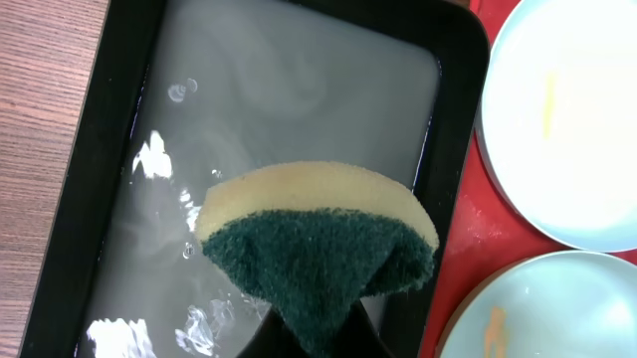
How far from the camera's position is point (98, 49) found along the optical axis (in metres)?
0.14

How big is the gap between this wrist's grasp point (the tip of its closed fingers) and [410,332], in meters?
0.12

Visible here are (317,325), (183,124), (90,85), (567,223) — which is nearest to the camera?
(317,325)

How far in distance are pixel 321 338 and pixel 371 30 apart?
0.19m

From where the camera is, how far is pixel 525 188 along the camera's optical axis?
22.0 cm

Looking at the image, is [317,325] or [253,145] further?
[253,145]

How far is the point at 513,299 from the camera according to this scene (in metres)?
0.22

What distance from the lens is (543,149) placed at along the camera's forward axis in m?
0.22

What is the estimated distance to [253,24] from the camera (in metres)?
0.19

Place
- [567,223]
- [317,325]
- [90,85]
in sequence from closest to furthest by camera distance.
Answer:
[317,325] → [90,85] → [567,223]

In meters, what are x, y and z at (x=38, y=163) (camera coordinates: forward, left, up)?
(0.179, 0.158, 0.009)

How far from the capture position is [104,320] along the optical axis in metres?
0.18

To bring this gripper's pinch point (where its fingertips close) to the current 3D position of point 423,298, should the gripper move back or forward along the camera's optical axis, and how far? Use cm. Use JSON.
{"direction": "forward", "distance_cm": 8.6}

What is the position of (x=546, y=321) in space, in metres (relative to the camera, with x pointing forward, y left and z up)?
(0.222, -0.158, -0.099)

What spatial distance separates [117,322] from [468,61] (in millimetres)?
252

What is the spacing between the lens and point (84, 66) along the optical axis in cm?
18.2

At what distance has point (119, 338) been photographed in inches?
7.26

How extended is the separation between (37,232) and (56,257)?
0.171 feet

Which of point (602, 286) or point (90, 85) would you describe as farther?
point (602, 286)

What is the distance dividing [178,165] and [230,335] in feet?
0.35

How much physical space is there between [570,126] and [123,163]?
0.29m

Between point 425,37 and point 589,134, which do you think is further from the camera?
point 589,134

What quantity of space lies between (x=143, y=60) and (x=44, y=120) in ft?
0.22

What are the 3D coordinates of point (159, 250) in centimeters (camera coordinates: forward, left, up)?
(18.7, 9.3, -4.1)

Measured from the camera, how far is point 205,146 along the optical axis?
0.622 feet

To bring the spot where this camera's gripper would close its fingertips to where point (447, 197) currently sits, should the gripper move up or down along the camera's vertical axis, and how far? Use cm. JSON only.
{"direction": "up", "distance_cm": 2.4}

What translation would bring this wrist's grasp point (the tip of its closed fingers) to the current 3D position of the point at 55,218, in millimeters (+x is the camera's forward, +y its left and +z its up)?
(44, 114, 17)
